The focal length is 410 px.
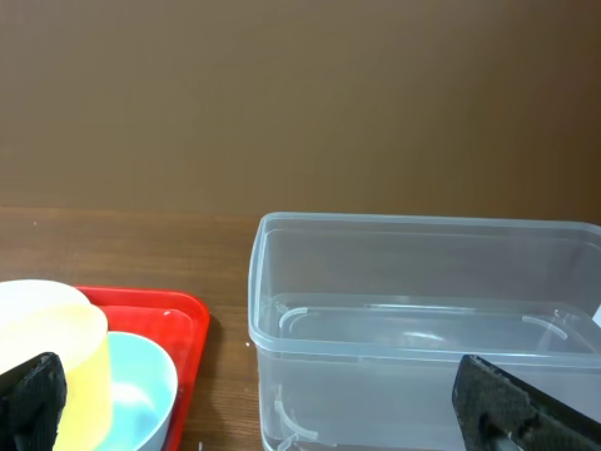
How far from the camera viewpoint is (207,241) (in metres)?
0.557

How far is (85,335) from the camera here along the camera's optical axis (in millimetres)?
241

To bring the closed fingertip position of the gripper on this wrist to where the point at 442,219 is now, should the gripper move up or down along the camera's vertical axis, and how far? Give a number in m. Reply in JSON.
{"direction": "up", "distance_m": 0.040}

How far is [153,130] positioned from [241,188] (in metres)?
0.155

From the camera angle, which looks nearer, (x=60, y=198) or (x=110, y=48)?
(x=110, y=48)

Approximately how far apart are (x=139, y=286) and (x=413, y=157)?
417mm

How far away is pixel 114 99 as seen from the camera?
0.557 metres

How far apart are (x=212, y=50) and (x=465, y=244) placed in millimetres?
395

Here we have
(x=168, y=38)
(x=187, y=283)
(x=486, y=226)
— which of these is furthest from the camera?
(x=168, y=38)

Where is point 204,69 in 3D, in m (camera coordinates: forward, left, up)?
(0.544, 0.132, 0.214)

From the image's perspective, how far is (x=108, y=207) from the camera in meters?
0.630

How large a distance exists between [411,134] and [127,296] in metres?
0.435

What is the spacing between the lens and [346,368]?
0.829 ft

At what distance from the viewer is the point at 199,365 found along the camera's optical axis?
13.65 inches

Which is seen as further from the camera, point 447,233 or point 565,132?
point 565,132

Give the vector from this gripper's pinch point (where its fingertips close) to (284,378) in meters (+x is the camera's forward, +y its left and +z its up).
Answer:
(0.161, 0.000, -0.062)

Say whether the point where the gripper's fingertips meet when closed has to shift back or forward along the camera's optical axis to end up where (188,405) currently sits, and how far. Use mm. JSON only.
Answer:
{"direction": "forward", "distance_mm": 213}

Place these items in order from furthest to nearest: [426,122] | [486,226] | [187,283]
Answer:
[426,122], [187,283], [486,226]

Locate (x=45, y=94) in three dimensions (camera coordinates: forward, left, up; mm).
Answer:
(549, 368, 190)

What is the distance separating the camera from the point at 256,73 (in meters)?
0.550

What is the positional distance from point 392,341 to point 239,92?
1.243 feet

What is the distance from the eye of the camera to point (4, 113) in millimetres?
558

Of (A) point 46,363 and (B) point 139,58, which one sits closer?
(A) point 46,363

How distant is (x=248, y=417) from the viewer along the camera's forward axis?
305 mm

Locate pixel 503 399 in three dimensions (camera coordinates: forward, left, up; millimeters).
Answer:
(81, -38, -33)

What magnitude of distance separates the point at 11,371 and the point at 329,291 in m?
0.373

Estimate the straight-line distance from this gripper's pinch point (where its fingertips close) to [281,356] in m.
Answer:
0.143
